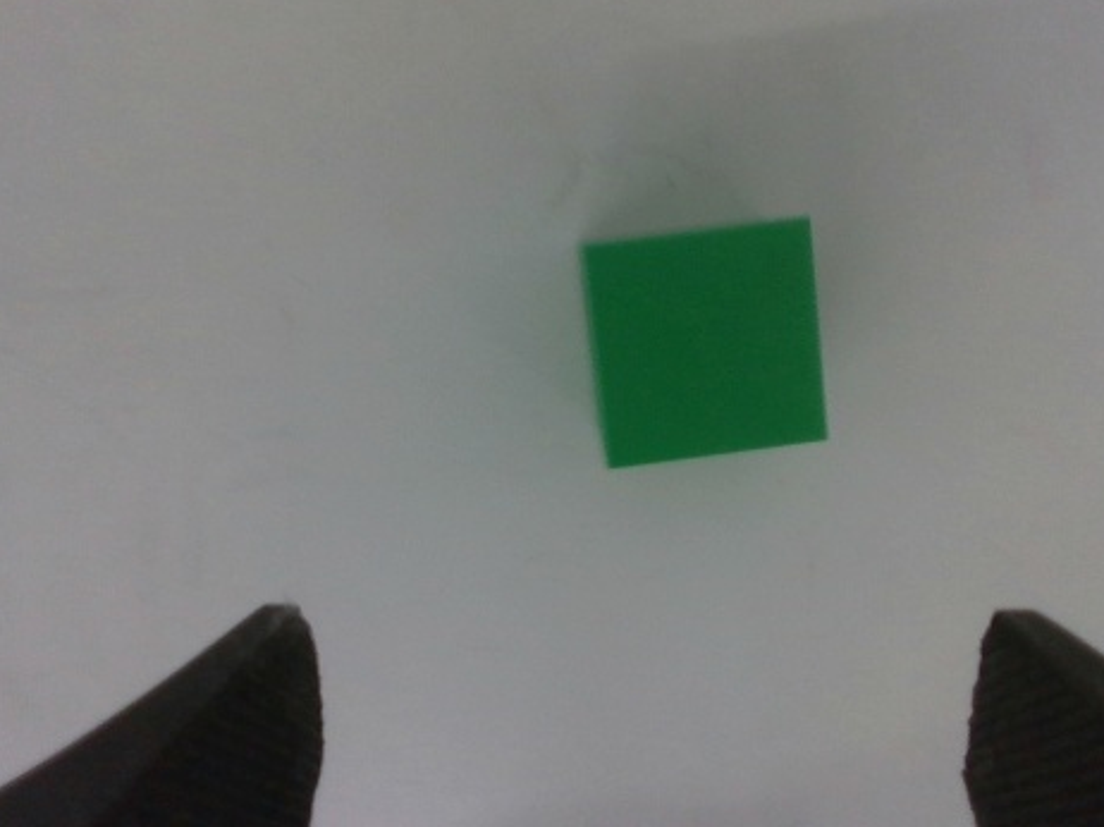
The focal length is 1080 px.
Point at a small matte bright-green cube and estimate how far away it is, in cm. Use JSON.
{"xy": [698, 297], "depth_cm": 22.6}
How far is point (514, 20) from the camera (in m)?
0.265
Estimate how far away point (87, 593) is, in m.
0.280
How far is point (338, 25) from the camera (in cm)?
26.3
